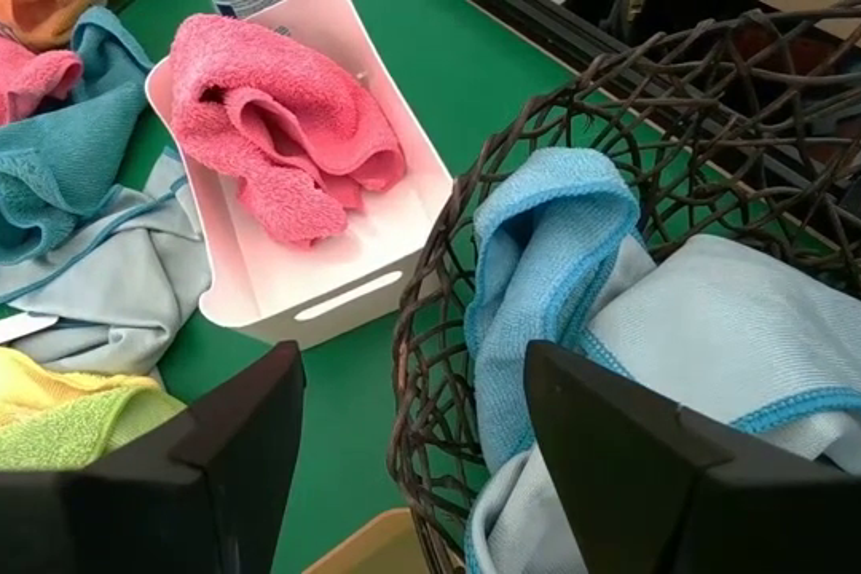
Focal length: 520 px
If I flick the round basket @ column 727, row 125 sideways toward whichever left-or-right border of the image is closest, does it go right or left?
Answer:
right
Suppose the right side of the image were blacked out. Would the pink towel @ column 278, row 120 be hidden?
Answer:
no
